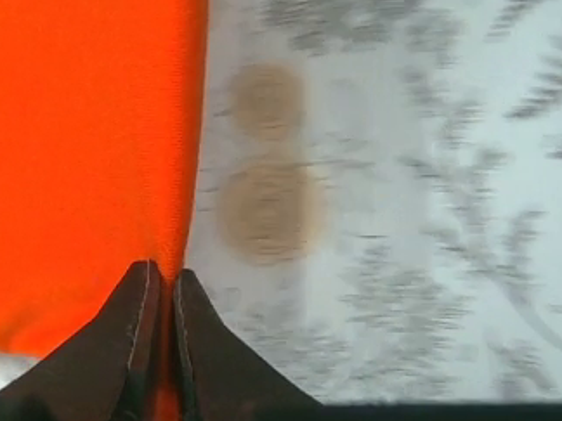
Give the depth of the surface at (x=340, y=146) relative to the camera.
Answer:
25cm
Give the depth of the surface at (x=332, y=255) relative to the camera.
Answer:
25cm
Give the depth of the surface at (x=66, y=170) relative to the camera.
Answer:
22cm
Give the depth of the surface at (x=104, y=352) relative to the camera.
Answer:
9cm
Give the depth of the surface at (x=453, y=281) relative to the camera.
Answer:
25cm
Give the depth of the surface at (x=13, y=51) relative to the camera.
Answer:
22cm
